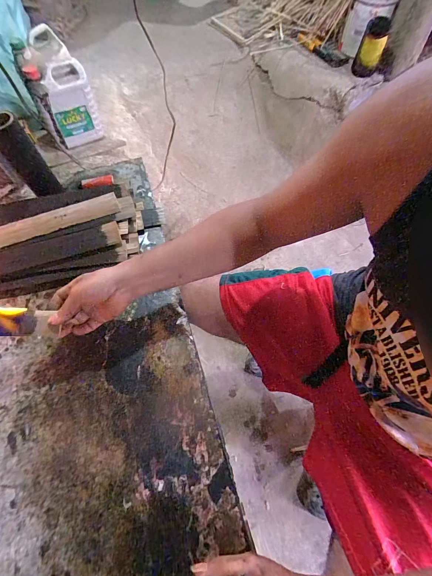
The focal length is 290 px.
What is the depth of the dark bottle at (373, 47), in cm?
106.5
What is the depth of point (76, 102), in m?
0.925
